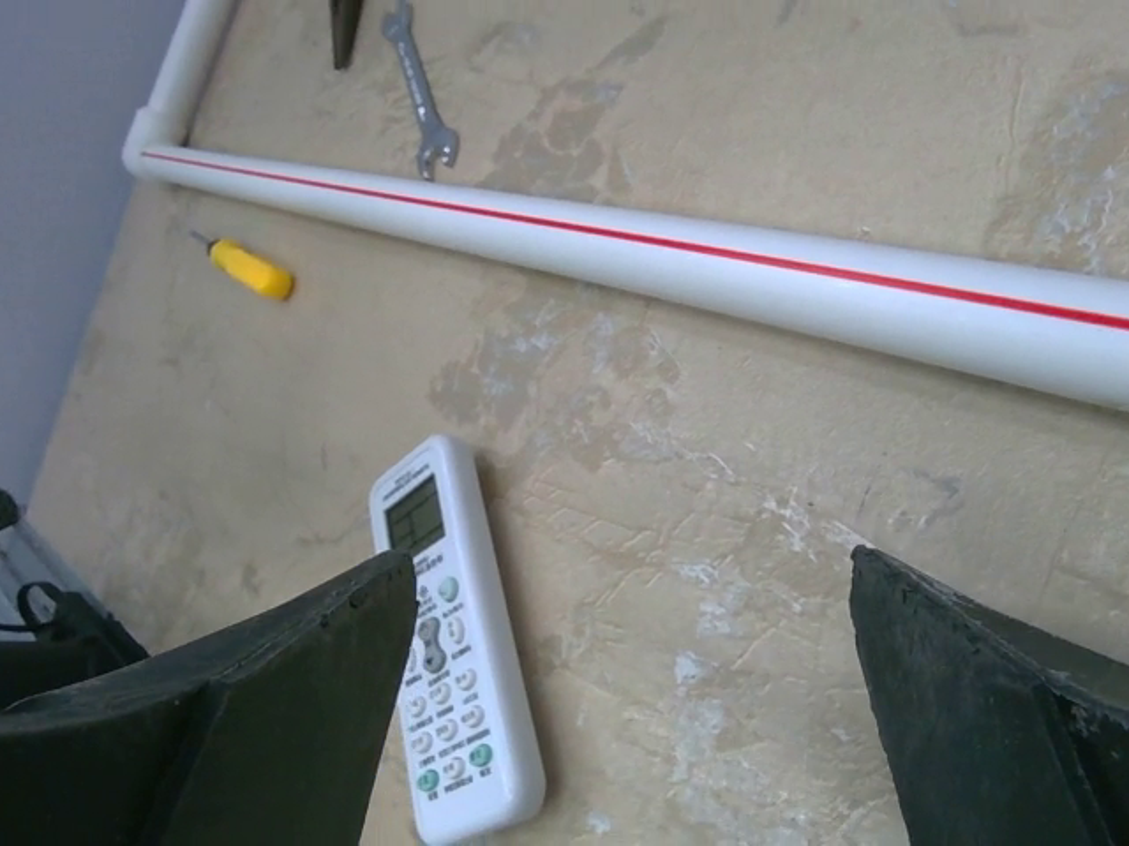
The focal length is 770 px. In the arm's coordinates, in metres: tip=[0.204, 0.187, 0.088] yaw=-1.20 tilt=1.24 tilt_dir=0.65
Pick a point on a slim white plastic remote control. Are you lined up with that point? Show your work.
Slim white plastic remote control: at (477, 776)
Where the gripper would land if lowered vertically: (800, 600)
Gap right in the image ≈ -0.099 m
Gap up in the image ≈ -0.046 m
Image right, in the arm's axes = (cos(yaw), sin(yaw)) = (cos(-1.20), sin(-1.20)) = (0.362, -0.932)
Image up, in the arm's axes = (-sin(yaw), cos(yaw)) = (0.932, 0.362)
Move = gap right * image right + gap up * image up = -0.099 * (0.362, -0.932) + (-0.046) * (0.932, 0.362) = (-0.079, 0.076) m
New position = tip + move = (0.204, 0.187) + (-0.079, 0.076) = (0.125, 0.263) m
Distance to move = sqrt((-0.079)^2 + 0.076^2) = 0.110 m
Lined up (within 0.02 m)? 0.110 >= 0.02, so no
